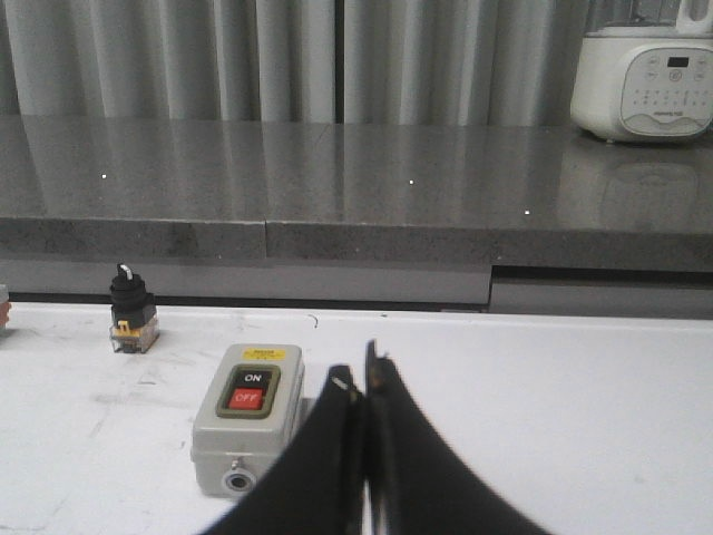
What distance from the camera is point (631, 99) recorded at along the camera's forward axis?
0.82m

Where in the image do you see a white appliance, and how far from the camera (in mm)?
[646,73], 798 mm

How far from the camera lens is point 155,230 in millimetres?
529

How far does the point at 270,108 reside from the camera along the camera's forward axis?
110.6cm

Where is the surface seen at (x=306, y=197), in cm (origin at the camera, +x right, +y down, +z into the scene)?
(-5.1, -6.2, 60.2)

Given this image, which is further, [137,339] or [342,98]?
[342,98]

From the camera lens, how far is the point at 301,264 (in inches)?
21.63

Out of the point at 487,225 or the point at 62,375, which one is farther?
the point at 487,225

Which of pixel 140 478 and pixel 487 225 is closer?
pixel 140 478

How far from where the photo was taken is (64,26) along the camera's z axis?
1.09 metres

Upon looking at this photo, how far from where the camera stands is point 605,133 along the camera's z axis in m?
0.88

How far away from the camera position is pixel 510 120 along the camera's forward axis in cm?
111.5

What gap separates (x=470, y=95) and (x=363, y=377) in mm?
1042

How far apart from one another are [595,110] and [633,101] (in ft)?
0.22

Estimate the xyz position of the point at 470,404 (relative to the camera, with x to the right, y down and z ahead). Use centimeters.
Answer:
(9.0, 11.5, 42.4)

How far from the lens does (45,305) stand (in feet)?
1.86

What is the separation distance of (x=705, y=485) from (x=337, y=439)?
14.43 inches

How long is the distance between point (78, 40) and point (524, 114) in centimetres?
89.9
